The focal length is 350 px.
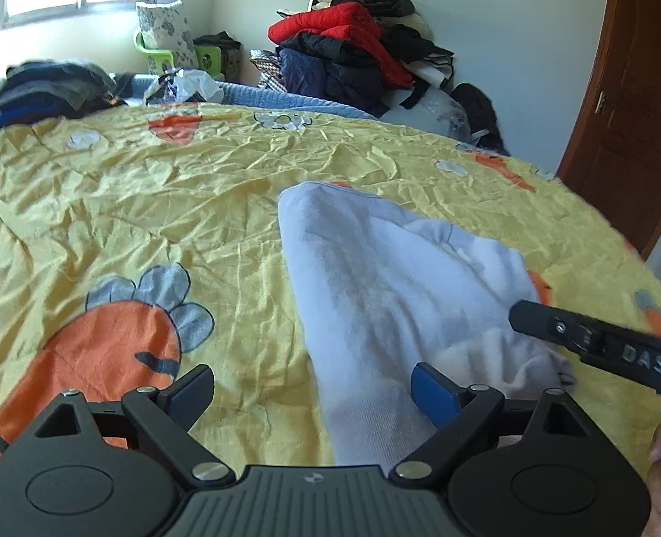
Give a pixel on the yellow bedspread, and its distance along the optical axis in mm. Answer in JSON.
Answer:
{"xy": [132, 219], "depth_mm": 256}

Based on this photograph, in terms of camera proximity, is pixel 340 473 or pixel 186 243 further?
pixel 186 243

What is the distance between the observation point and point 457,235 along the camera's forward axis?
0.921 ft

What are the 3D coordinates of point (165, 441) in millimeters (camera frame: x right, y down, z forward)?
(-36, 38, 63)

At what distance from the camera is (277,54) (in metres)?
1.391

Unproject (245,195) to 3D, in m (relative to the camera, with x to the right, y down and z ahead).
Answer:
(-0.080, -0.070, 0.317)

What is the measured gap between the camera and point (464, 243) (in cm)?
27.4

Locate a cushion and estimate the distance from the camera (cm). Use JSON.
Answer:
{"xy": [165, 39], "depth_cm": 151.4}

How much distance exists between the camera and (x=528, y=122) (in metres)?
1.668

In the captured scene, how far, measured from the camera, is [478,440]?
0.071 metres

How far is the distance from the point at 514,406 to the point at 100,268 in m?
0.255

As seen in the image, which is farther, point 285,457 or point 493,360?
point 493,360

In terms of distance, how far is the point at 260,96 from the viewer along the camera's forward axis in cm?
71.2

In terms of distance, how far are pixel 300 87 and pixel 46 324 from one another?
54.47 inches

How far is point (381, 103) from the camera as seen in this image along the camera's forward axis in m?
1.462

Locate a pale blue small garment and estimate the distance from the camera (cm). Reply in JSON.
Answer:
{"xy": [387, 293], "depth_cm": 20.8}

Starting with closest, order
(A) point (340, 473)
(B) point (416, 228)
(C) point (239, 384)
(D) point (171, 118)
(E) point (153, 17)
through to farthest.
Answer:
(A) point (340, 473)
(C) point (239, 384)
(B) point (416, 228)
(D) point (171, 118)
(E) point (153, 17)

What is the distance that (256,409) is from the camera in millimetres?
158

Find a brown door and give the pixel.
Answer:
(632,117)

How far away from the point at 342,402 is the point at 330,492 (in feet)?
0.303

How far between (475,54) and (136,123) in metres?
1.897
